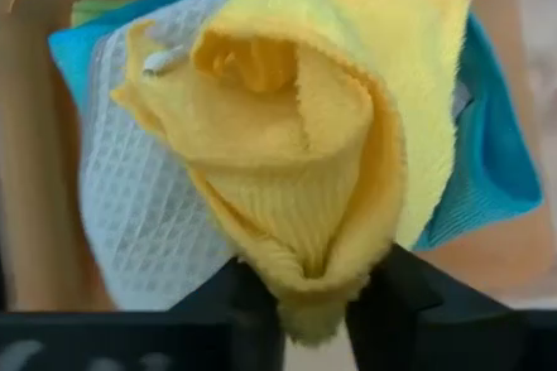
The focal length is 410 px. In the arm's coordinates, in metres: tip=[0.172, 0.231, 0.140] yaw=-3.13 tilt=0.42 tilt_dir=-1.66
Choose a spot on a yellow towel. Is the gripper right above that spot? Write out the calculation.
Yellow towel: pixel (316, 129)
Spot straight below the gripper: (308, 230)
Offset right in the image ≈ -0.002 m
Offset up in the image ≈ 0.023 m
Image right, in the arm's axes = (cos(yaw), sin(yaw)) = (cos(-3.13), sin(-3.13)) = (-1.000, -0.012)
Image up, in the arm's axes = (-sin(yaw), cos(yaw)) = (0.012, -1.000)
Move = offset right × image right + offset up × image up = -0.002 × (-1.000, -0.012) + 0.023 × (0.012, -1.000) = (0.002, -0.023) m
New position = tip + move = (0.172, 0.231) + (0.002, -0.023) = (0.174, 0.208) m
Distance to move = √(0.002² + (-0.023)²) = 0.023 m
Lined up (within 0.02 m)? 0.023 ≥ 0.02, so no
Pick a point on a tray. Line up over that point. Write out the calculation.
Tray: pixel (14, 181)
Spot straight below the gripper: (308, 230)
Offset right in the image ≈ -0.141 m
Offset up in the image ≈ 0.016 m
Image right, in the arm's axes = (cos(yaw), sin(yaw)) = (cos(-3.13), sin(-3.13)) = (-1.000, -0.012)
Image up, in the arm's axes = (-sin(yaw), cos(yaw)) = (0.012, -1.000)
Move = offset right × image right + offset up × image up = -0.141 × (-1.000, -0.012) + 0.016 × (0.012, -1.000) = (0.141, -0.014) m
New position = tip + move = (0.172, 0.231) + (0.141, -0.014) = (0.313, 0.217) m
Distance to move = √(0.141² + (-0.014)²) = 0.142 m
Lined up before the move (within 0.02 m)? 0.142 ≥ 0.02, so no
